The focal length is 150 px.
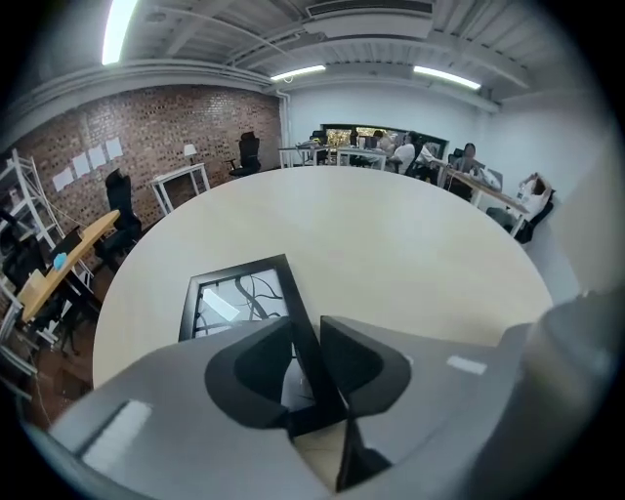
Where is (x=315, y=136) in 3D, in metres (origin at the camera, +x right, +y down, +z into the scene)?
(0.111, -2.628, 2.991)

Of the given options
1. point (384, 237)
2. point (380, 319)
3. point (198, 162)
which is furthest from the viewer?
point (198, 162)

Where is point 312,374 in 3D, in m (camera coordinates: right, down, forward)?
(0.001, 0.088, 0.084)

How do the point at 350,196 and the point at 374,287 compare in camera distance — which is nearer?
the point at 374,287

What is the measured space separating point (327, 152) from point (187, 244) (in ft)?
11.444

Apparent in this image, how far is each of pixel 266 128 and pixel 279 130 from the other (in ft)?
1.684

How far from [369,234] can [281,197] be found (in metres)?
0.205

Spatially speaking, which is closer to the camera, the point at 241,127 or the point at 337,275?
the point at 337,275

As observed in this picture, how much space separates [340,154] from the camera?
73.66 inches

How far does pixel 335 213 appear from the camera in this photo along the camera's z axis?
244mm

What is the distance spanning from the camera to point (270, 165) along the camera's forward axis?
11.501 ft

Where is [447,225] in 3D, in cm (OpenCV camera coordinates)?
(25.5, -4.3, 21.7)

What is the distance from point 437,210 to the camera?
263 millimetres

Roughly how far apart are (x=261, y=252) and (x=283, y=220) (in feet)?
0.259

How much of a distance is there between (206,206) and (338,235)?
30.9cm

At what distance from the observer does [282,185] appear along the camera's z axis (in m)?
0.384

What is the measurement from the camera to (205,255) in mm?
167

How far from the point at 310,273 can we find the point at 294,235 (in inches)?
2.74

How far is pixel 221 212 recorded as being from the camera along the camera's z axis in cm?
26.7

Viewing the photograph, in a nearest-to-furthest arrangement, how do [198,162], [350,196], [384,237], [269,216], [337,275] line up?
[337,275], [384,237], [269,216], [350,196], [198,162]

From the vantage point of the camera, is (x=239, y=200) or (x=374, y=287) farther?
(x=239, y=200)

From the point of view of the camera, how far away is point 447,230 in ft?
0.662

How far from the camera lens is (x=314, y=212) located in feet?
0.811
